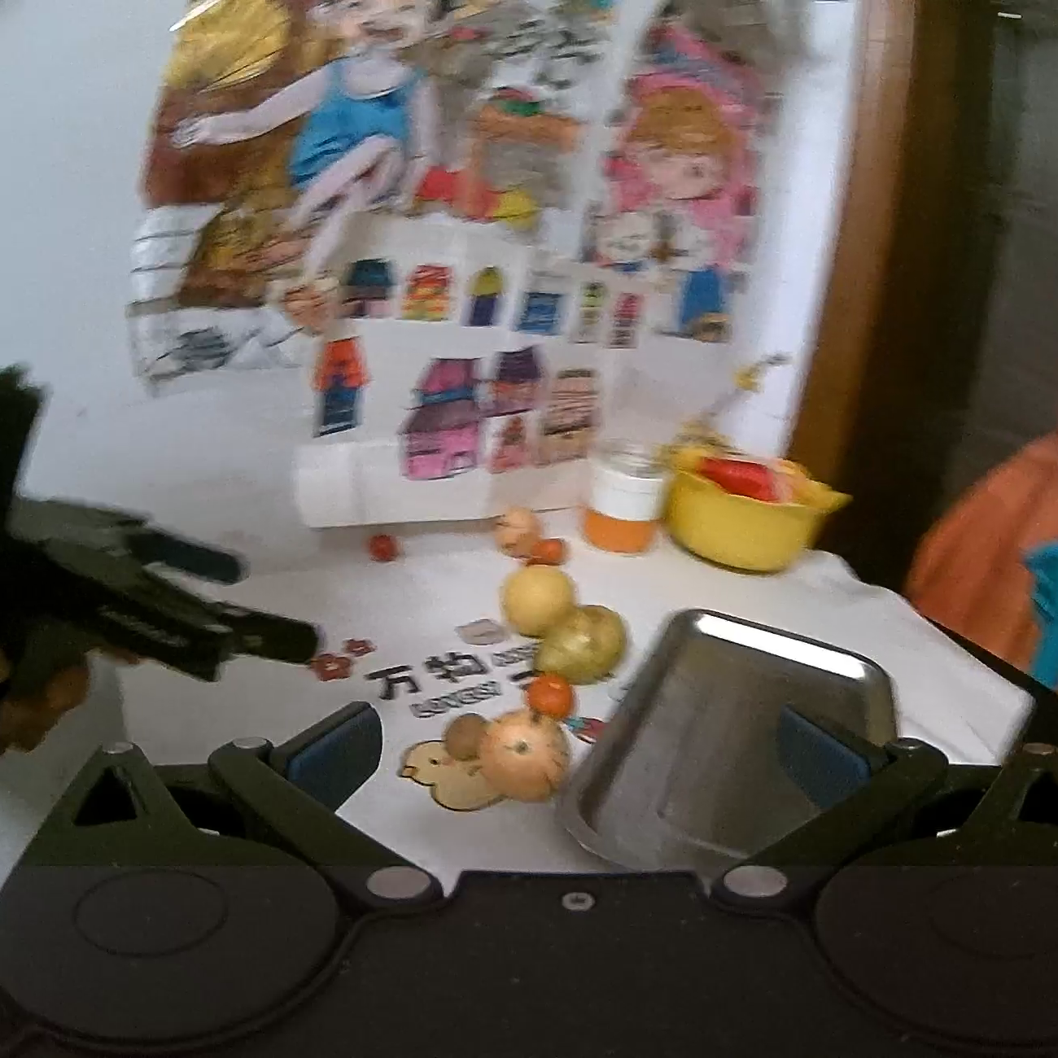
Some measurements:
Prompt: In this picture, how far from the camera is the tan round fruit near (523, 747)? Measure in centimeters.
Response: 31.2 cm

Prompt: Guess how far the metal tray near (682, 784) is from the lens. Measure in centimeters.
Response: 35.7 cm

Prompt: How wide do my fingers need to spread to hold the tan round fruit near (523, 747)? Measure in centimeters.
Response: 4.9 cm

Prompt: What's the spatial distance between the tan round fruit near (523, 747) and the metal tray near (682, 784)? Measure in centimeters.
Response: 11.1 cm

